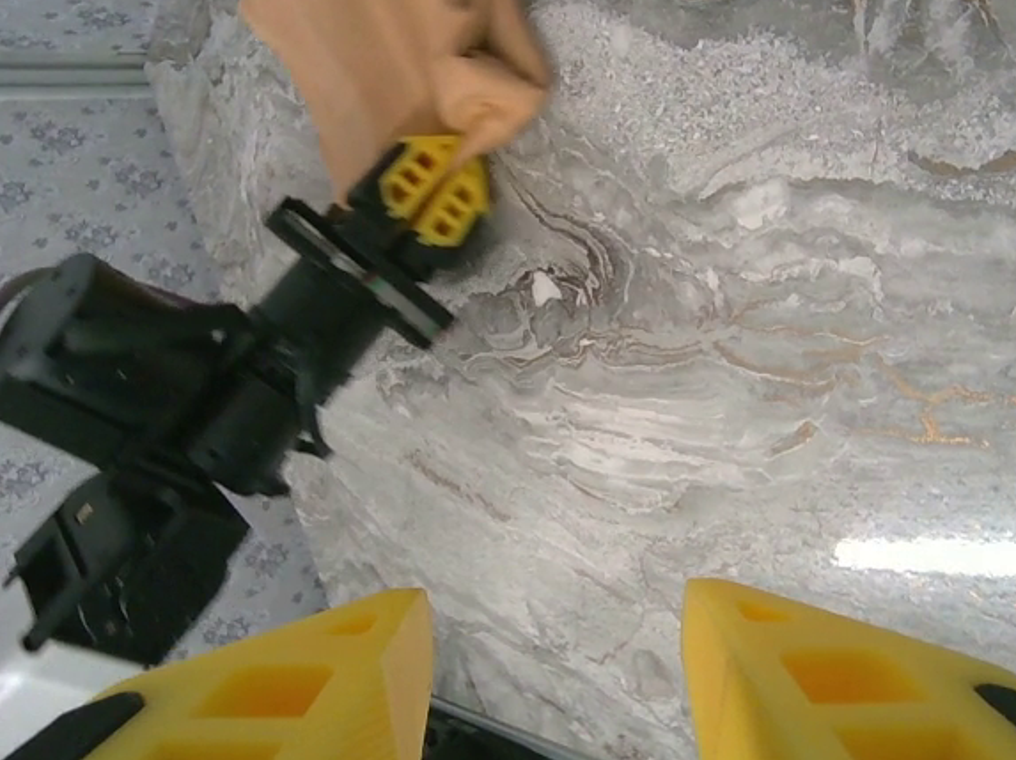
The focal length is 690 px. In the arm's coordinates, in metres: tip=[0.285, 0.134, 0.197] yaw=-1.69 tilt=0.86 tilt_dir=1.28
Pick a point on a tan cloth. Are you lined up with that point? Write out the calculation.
Tan cloth: pixel (398, 29)
Spot straight below the gripper: (1008, 336)
Offset right in the picture ≈ -0.288 m
Offset up in the picture ≈ 0.115 m
Picture right, in the arm's axes = (cos(yaw), sin(yaw)) = (cos(-1.69), sin(-1.69)) = (-0.119, -0.993)
Picture up, in the arm's axes = (-sin(yaw), cos(yaw)) = (0.993, -0.119)
Move = offset right × picture right + offset up × picture up = -0.288 × (-0.119, -0.993) + 0.115 × (0.993, -0.119) = (0.148, 0.272) m
Target = tip + move = (0.285, 0.134) + (0.148, 0.272) = (0.433, 0.406) m
Distance to move = √(0.148² + 0.272²) = 0.310 m
Lined up (within 0.02 m)? 0.310 ≥ 0.02, so no
